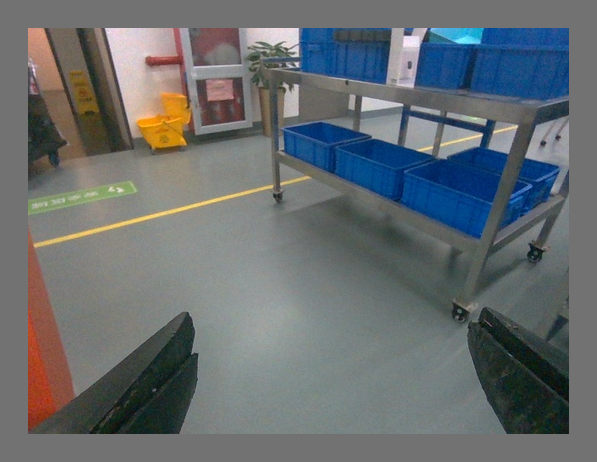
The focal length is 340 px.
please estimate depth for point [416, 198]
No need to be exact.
1.5 metres

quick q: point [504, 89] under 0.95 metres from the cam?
no

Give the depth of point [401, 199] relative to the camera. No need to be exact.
1.6 metres

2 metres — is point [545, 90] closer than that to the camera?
yes

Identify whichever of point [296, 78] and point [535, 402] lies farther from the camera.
point [296, 78]

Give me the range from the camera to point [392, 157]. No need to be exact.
2.0 metres

